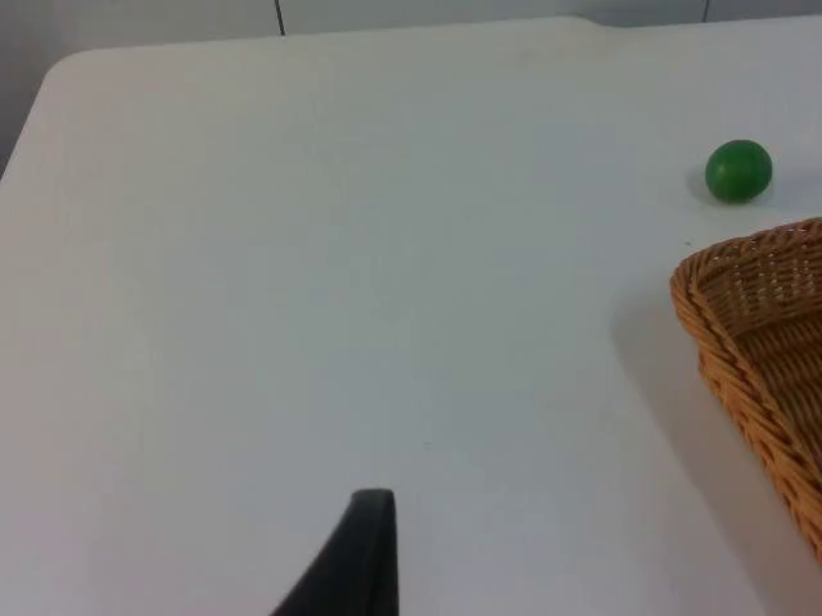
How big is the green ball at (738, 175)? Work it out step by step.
Real span ≈ 4.4 cm
Endpoints: (738, 140), (738, 202)
Span in pixels = 202 - 140 = 62 px
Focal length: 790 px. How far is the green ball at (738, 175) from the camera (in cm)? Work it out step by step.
Distance = focal length · real span / span in pixels = 790 · 4.4 / 62 = 56.1 cm
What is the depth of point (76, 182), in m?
0.64
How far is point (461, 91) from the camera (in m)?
0.70
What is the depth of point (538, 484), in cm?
44.1
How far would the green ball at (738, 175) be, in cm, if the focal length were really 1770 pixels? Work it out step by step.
Distance = focal length · real span / span in pixels = 1770 · 4.4 / 62 = 125.6 cm
